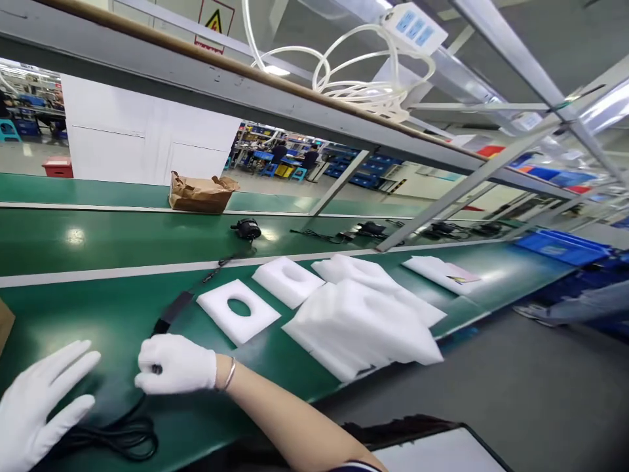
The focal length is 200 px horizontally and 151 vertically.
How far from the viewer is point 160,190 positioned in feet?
3.38

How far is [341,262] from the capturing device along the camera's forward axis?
2.767 feet

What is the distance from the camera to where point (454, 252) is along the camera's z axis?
2206 mm

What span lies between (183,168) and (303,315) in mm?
1814

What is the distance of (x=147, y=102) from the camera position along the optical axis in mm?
1071

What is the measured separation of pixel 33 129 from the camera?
1716 mm

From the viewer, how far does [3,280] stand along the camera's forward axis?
0.640 feet

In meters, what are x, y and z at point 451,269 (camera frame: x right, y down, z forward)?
(0.595, 0.218, 1.540)

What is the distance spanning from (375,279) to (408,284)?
45.5 centimetres

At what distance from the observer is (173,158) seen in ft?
4.84

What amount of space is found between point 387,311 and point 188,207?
786 mm

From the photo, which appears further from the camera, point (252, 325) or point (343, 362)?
point (343, 362)

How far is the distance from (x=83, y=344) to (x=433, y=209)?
4.669 feet

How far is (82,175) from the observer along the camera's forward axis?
1024mm

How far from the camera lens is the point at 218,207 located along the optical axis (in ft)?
2.97

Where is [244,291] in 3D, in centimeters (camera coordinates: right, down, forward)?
(-16.0, 19.2, 52.5)

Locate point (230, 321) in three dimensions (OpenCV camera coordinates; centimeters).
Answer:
(-16.2, 25.0, 43.2)

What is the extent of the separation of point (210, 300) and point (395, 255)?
1128mm

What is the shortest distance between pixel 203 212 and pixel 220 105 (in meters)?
0.53
